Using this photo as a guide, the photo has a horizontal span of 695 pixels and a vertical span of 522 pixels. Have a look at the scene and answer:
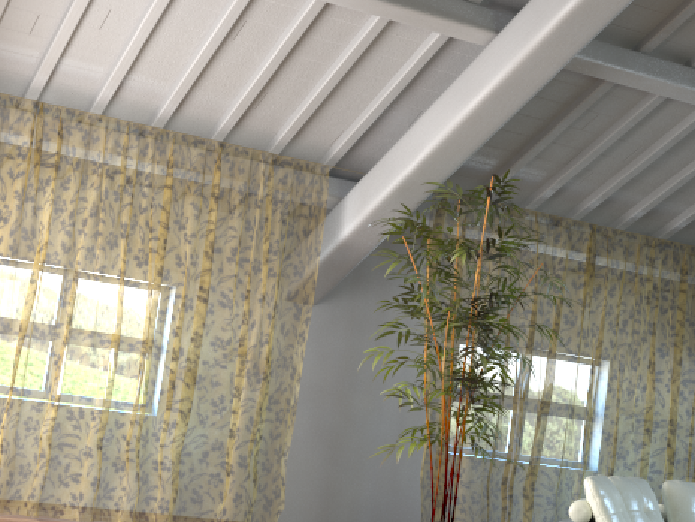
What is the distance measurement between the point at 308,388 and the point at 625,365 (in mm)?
4329

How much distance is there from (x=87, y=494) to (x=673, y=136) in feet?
24.5

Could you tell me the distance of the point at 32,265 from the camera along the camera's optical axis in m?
14.7

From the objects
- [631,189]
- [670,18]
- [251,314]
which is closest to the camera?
[670,18]

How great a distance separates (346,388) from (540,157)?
2286 millimetres

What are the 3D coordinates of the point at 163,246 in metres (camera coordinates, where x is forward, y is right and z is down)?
(20.50, -2.86, -0.23)

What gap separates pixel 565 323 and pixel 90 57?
7.81 m

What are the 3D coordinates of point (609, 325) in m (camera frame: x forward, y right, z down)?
(14.77, 2.89, 0.71)

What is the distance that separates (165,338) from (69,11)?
693 cm

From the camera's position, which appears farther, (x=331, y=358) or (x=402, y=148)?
(x=331, y=358)

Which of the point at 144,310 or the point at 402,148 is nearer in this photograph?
the point at 402,148

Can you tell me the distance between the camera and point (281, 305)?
13819 mm

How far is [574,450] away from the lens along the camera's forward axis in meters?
14.5

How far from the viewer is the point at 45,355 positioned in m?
14.3

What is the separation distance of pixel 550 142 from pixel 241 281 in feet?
18.3

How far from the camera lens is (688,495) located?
810 cm

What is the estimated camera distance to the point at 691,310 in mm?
15142

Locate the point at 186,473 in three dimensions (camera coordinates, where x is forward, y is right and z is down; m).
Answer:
(13.80, -1.68, 2.21)

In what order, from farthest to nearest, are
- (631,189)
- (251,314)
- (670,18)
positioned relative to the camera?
(251,314), (631,189), (670,18)

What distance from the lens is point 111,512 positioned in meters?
13.7

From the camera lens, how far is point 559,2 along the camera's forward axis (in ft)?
23.9

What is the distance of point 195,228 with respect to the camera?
14.2 m
